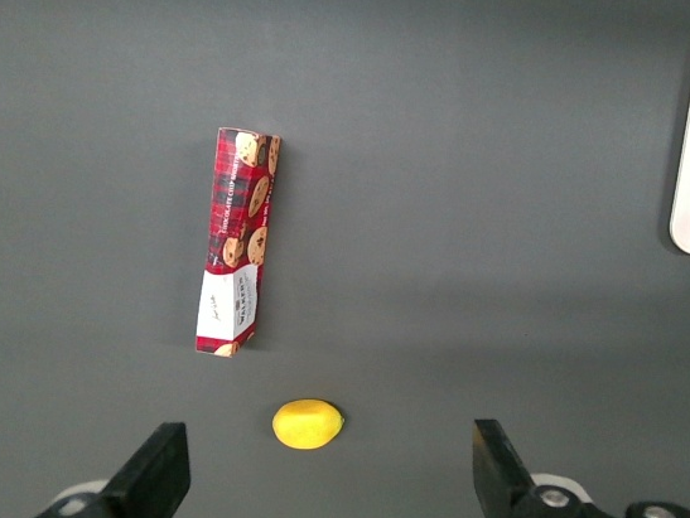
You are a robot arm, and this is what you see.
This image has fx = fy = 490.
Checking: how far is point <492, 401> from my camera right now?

approx. 594 mm

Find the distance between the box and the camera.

approx. 496 mm

